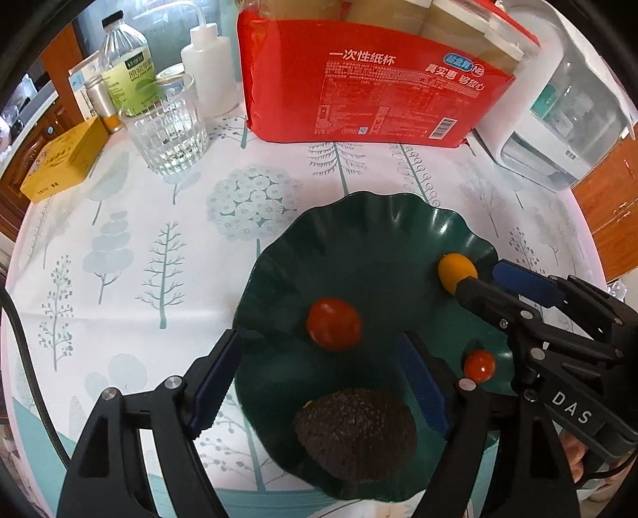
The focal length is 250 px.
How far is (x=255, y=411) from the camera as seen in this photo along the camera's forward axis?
0.418 ft

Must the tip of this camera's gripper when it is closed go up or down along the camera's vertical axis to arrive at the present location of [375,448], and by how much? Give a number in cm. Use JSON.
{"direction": "down", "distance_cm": 5.6}

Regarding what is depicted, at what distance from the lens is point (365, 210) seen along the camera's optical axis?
0.190 m

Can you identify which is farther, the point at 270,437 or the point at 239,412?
the point at 239,412

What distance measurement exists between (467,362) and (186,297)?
0.228 meters

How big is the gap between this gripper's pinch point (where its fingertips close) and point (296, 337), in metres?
0.035

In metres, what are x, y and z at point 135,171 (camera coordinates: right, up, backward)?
(-0.214, 0.115, -0.212)

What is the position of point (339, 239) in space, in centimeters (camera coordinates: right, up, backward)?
(1.6, 2.3, -18.6)

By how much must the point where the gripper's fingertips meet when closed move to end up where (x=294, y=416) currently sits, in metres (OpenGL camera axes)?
(-0.014, -0.055, 0.000)

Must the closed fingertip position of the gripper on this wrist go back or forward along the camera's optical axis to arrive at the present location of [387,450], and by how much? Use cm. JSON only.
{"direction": "back", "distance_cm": 3.1}

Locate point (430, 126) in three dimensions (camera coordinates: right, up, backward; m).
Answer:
(0.130, 0.164, -0.224)

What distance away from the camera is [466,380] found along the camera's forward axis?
0.233 feet

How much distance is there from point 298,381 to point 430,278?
132 mm

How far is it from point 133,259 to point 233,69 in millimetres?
245

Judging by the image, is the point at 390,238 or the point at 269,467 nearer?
the point at 269,467

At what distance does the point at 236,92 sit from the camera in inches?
9.64

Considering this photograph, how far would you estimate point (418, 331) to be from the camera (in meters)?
0.174

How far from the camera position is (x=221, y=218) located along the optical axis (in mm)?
199

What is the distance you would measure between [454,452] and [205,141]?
30.7cm

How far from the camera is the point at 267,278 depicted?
161 mm

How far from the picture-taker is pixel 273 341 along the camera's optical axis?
6.02 inches

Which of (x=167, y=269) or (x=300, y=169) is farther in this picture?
(x=300, y=169)

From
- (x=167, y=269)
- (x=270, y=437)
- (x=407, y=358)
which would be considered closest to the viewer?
(x=407, y=358)

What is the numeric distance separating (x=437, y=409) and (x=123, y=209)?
298 mm

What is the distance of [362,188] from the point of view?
0.737ft

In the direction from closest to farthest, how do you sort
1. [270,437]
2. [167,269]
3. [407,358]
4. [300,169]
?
1. [407,358]
2. [270,437]
3. [167,269]
4. [300,169]

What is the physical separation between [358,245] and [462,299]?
0.092m
